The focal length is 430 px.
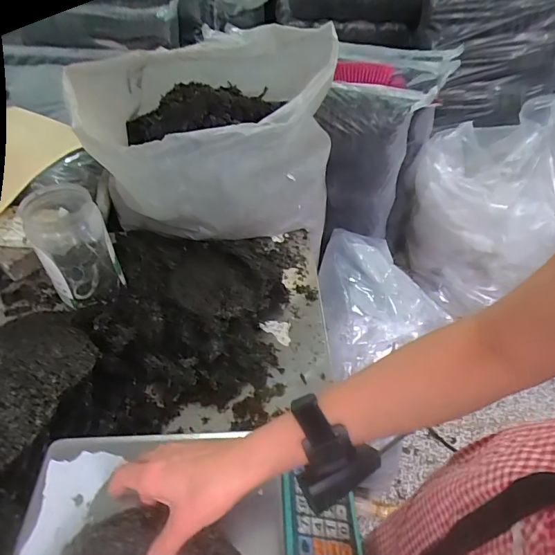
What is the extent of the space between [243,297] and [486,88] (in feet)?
6.83

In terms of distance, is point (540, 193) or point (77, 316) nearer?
point (77, 316)

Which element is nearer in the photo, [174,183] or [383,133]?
[174,183]

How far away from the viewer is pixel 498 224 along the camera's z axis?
138.6 centimetres

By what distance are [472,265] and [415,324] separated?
25.99 inches

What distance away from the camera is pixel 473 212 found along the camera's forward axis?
1419 millimetres

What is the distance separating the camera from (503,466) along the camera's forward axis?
1.224ft

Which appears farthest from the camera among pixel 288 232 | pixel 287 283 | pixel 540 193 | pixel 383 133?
pixel 540 193

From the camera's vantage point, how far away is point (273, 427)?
328 mm

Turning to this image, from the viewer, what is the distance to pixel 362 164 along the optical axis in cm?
128.9

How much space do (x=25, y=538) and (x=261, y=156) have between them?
2.136 feet

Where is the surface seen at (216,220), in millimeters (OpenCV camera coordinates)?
(-120, -113, 844)

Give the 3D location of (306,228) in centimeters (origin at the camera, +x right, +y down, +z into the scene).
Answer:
(6.7, -11.3, 97.6)

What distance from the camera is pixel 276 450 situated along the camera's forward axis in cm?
32.2

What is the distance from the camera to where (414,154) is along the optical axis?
1.43 metres

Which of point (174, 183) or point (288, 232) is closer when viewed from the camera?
point (174, 183)

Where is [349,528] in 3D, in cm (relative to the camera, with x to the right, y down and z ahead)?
(7.5, 26.0, 44.1)

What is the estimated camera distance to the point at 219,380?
0.69 m

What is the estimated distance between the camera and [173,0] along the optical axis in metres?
1.96

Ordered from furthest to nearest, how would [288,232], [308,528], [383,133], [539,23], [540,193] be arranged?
[539,23] > [540,193] > [383,133] > [288,232] > [308,528]

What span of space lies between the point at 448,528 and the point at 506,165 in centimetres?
130.7

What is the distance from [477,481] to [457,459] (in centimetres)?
11.1

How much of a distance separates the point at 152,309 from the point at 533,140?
4.268 ft
